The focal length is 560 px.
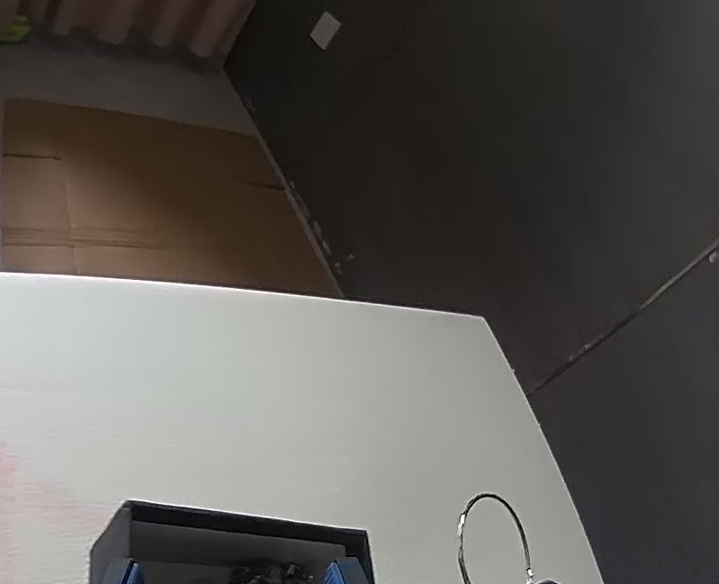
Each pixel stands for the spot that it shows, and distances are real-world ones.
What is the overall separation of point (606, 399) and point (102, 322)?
0.71 meters

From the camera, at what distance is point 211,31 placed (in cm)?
152.4

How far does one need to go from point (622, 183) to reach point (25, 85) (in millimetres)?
1258

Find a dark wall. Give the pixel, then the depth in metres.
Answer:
(588, 120), 0.818 metres

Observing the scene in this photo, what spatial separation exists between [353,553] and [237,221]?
1.02m

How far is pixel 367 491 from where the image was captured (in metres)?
0.31

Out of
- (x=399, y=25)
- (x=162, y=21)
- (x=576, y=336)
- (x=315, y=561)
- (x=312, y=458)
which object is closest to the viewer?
(x=315, y=561)

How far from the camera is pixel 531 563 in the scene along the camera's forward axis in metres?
0.35

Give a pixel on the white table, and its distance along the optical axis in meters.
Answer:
(228, 390), 0.295 meters

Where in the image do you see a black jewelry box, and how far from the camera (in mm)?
[138, 525], 167 mm

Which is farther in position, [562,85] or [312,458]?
[562,85]

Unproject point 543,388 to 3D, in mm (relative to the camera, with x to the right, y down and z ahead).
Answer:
(293, 135, 835)

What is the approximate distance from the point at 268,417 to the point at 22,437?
136 millimetres

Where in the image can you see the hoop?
(495, 556)

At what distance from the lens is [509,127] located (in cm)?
93.1

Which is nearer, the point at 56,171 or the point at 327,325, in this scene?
the point at 327,325

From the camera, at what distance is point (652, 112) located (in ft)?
2.41

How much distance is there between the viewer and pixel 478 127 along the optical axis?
3.218 ft

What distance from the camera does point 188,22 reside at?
147.5 cm

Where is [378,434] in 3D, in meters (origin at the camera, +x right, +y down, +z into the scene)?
(0.013, 0.089, 0.343)

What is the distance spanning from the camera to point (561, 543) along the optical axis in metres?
0.39
